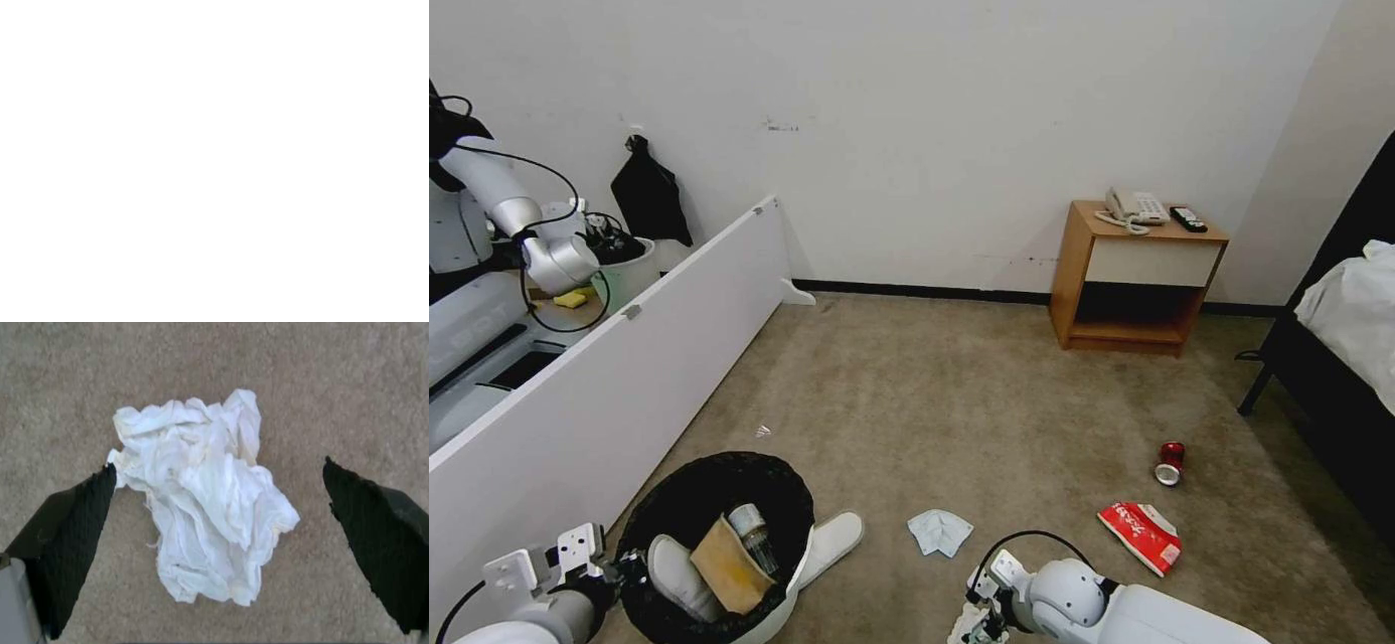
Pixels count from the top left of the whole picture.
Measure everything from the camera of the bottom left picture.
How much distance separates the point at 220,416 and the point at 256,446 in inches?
0.97

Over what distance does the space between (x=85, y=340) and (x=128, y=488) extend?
0.247 ft

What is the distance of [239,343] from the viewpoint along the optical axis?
0.554 ft

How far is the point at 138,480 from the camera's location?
15.4cm

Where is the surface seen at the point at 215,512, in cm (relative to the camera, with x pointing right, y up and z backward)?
(0.0, -1.2, -15.0)

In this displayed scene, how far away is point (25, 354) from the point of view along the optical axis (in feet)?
0.503

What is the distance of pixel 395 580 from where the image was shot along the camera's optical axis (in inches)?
3.43

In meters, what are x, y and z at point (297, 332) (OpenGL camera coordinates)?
(0.055, 0.075, -0.173)

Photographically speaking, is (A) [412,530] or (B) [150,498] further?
(B) [150,498]

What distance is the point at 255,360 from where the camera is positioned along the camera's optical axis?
0.170 meters

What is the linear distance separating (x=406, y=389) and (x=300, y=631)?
0.475 feet

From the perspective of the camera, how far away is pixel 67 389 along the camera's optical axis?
0.157 metres

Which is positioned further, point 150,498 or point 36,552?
point 150,498

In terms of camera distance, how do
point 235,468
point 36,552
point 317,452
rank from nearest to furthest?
point 36,552, point 235,468, point 317,452

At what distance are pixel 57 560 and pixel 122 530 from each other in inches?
3.43

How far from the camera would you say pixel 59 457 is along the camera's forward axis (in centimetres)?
15.8

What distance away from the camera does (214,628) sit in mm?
173
